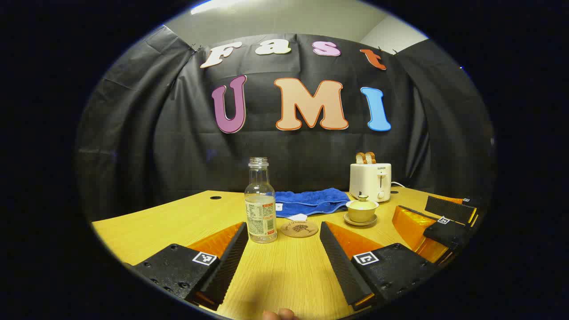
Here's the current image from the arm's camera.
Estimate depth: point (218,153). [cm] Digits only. 67.4
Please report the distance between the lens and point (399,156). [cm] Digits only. 55.7
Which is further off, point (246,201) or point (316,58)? point (316,58)
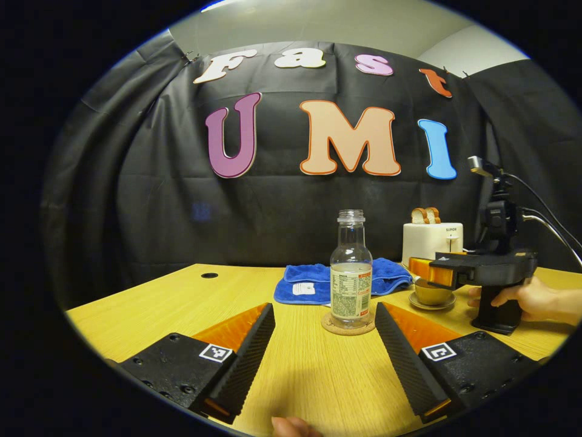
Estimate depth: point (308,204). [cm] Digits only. 56.7
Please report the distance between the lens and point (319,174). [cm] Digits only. 54.6
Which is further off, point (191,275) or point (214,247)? point (214,247)
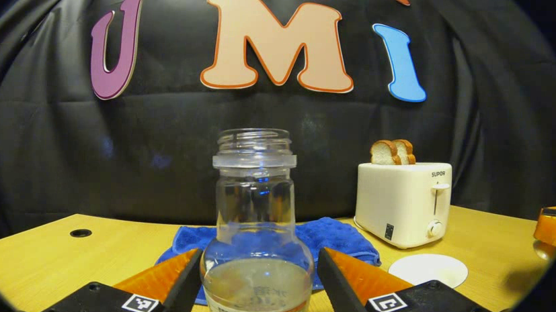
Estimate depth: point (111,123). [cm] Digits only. 36.0
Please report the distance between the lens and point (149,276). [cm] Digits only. 8.7
